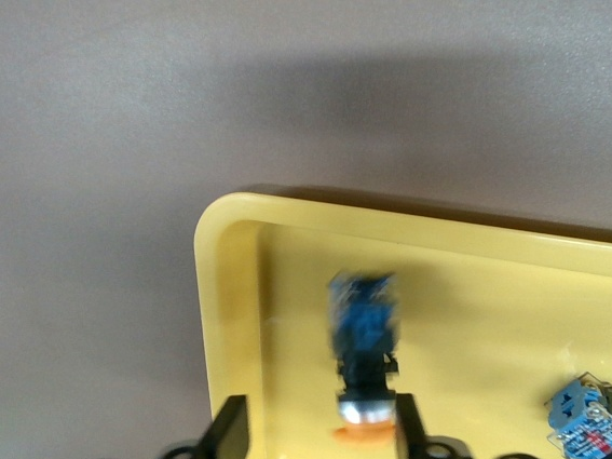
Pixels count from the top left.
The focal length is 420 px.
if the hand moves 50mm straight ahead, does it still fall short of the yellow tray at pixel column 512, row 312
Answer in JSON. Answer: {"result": true}
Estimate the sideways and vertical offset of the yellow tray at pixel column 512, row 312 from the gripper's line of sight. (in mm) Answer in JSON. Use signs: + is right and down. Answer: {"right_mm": 99, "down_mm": -25}
